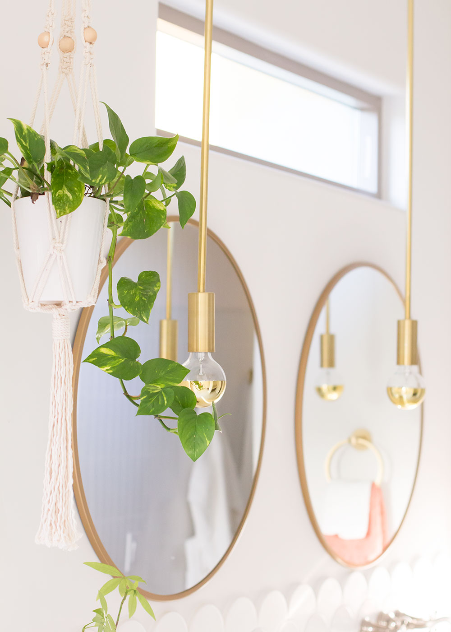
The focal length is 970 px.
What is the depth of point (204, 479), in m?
1.79
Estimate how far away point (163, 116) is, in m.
1.86
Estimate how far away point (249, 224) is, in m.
1.94
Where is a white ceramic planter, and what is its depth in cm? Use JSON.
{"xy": [73, 249], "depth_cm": 130.4}
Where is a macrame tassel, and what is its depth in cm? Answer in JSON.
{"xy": [60, 447], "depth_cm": 132.7}
